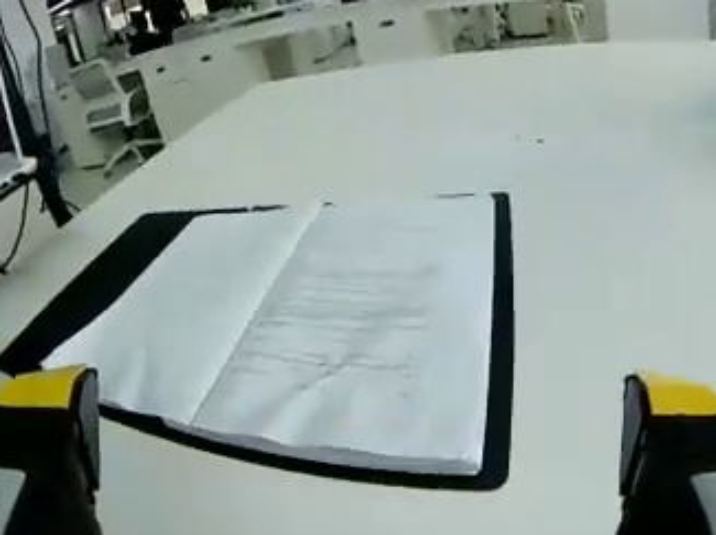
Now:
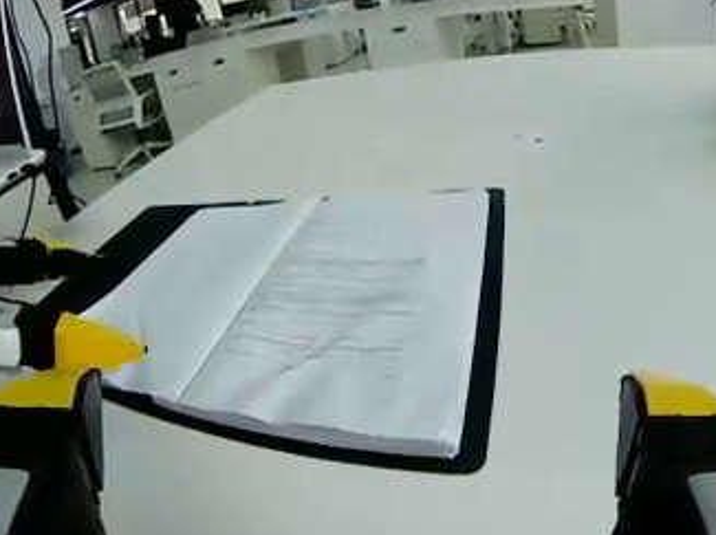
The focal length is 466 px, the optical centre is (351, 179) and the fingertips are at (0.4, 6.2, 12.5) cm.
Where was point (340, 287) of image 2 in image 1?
[349, 300]
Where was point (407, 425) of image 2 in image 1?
[427, 443]
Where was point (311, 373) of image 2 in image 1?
[326, 392]
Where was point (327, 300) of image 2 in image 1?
[336, 314]
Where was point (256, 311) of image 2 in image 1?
[265, 327]
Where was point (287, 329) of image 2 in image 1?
[298, 345]
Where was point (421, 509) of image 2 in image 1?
[440, 527]
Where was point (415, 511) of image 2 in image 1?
[437, 529]
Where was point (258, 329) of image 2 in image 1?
[268, 346]
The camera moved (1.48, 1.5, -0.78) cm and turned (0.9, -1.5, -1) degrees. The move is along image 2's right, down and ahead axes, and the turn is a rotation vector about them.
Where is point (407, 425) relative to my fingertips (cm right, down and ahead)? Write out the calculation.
Match in image 1: (427, 443)
Lens distortion: too large to triangulate
Estimated depth ≈ 22.6 cm
Right of the camera ≈ 3.0 cm
Down from the camera ≈ 13.3 cm
From the fingertips = (right, down, depth) - fingertips = (3.0, 13.3, 22.6) - (0.4, 6.2, 12.5) = (2.6, 7.1, 10.1) cm
Between the fingers? no
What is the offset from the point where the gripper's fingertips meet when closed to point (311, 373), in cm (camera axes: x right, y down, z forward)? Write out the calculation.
Match in image 1: (326, 392)
Lens distortion: too large to triangulate
Estimated depth ≈ 27.9 cm
Right of the camera ≈ -2.5 cm
Down from the camera ≈ 12.4 cm
From the fingertips = (right, down, depth) - fingertips = (-2.5, 12.4, 27.9) - (0.4, 6.2, 12.5) = (-2.9, 6.2, 15.4) cm
Between the fingers? no
